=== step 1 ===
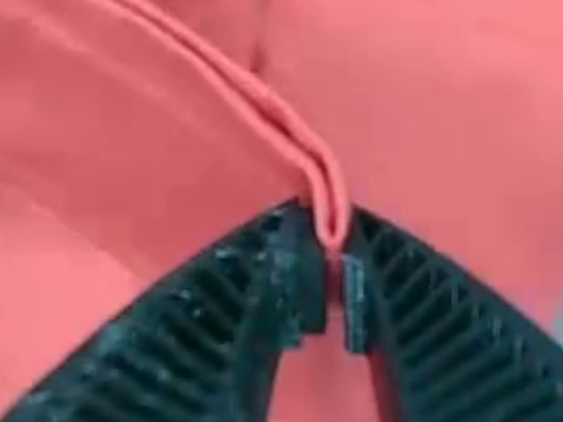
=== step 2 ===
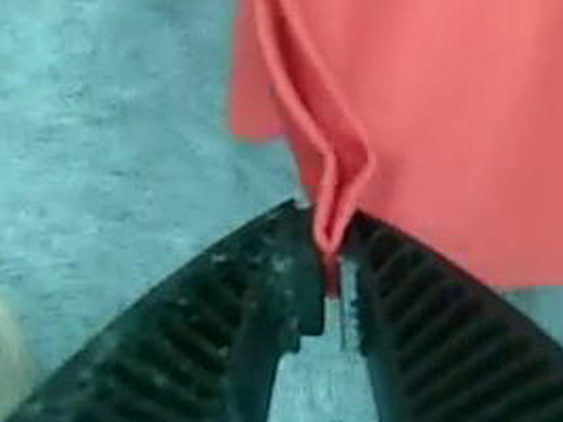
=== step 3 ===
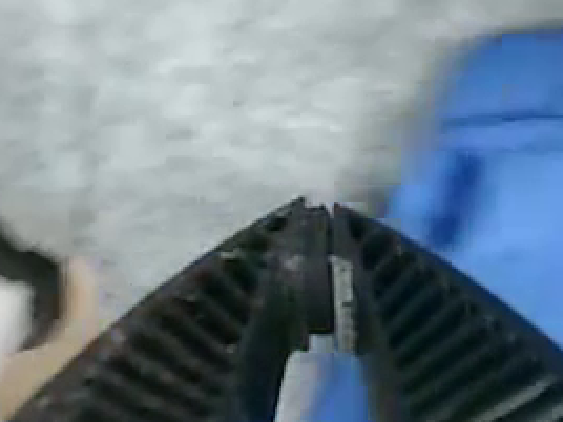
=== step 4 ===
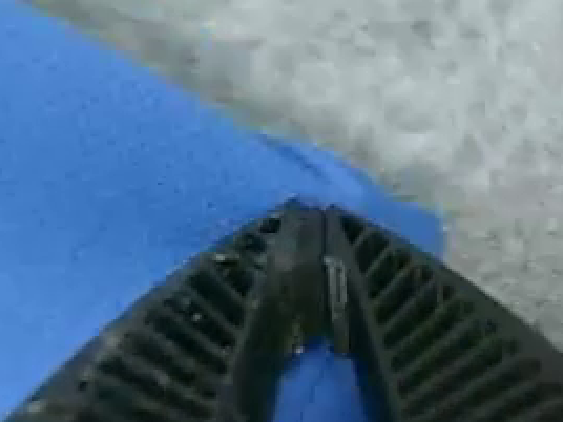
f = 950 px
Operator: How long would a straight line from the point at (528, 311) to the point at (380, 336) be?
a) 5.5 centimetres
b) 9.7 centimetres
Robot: a)
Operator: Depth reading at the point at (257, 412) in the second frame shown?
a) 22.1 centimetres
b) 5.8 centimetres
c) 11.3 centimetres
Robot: c)
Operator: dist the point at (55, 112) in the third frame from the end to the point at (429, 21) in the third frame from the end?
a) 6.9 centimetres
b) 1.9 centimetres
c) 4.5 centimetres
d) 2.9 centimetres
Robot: a)
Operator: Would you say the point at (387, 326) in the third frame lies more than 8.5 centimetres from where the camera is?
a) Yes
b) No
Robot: a)
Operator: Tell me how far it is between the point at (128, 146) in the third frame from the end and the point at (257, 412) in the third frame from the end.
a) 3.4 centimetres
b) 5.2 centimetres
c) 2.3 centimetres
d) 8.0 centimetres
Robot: d)
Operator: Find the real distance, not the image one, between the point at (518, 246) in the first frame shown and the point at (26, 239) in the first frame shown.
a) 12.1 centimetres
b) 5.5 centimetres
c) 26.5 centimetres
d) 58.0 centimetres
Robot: a)
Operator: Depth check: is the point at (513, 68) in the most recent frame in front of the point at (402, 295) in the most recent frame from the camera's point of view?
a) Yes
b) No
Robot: b)
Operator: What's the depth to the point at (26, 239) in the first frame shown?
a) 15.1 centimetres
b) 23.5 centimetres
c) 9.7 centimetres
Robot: b)
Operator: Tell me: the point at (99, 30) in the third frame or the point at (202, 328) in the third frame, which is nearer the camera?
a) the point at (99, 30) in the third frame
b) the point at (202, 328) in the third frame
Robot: b)
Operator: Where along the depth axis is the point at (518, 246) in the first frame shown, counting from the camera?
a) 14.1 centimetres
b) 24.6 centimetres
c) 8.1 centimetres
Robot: b)
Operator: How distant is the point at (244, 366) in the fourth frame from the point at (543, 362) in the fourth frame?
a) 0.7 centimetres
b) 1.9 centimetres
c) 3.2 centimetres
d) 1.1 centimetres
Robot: c)
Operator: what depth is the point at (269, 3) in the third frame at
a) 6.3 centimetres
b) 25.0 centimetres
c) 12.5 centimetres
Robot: c)
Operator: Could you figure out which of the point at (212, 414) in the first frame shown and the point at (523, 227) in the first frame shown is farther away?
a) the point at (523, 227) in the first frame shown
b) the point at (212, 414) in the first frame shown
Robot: a)
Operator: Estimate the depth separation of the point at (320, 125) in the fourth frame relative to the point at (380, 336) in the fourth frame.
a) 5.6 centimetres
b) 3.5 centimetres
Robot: b)
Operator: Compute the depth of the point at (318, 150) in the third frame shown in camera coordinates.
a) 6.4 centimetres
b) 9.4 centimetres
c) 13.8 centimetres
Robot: c)
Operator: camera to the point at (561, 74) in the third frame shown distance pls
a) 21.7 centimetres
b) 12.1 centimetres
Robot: b)
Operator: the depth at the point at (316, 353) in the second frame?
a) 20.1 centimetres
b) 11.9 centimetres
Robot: a)
